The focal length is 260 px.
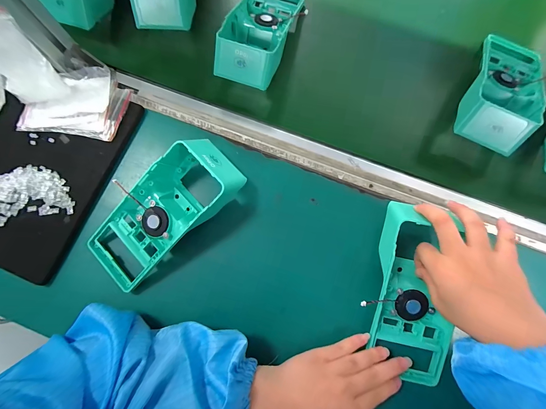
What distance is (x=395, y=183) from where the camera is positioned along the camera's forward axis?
347 mm

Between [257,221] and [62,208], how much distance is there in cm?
23.6

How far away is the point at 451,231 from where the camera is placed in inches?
9.91

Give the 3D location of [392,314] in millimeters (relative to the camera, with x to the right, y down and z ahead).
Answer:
(132, 122, 291)

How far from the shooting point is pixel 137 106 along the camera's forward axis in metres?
0.35

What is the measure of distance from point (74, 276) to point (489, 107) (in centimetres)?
54.3

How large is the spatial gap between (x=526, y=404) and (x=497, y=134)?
0.950 ft

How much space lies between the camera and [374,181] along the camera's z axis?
0.35 meters

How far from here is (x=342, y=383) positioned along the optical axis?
24.9 centimetres

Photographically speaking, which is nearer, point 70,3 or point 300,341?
point 300,341

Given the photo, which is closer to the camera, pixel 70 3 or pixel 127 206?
pixel 127 206

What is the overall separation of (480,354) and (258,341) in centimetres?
21.9

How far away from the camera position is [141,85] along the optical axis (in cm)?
37.1

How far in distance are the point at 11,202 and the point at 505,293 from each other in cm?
52.9

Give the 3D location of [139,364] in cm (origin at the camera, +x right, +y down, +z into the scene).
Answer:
(-12.0, 14.4, 23.6)

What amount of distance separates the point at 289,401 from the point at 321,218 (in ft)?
0.64

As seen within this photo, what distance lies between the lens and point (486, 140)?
1.111 feet

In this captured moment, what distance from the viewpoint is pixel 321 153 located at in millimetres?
353

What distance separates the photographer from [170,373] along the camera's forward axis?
234 millimetres

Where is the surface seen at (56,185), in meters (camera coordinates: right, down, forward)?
(-0.265, -0.023, 0.321)
